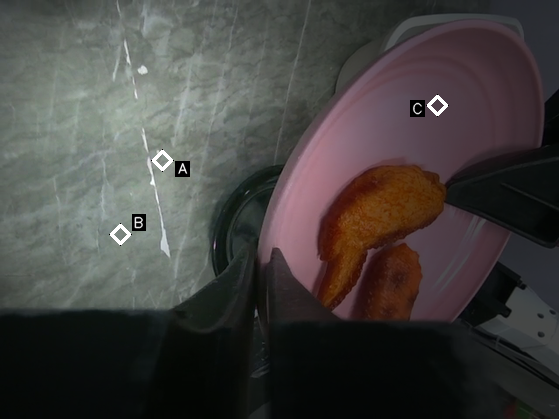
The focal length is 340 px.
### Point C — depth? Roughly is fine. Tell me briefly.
Looks like 17 cm.

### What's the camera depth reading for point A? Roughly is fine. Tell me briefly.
Roughly 28 cm.

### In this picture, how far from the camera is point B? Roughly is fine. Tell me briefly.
About 27 cm.

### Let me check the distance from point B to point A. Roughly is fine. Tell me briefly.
Somewhere around 7 cm.

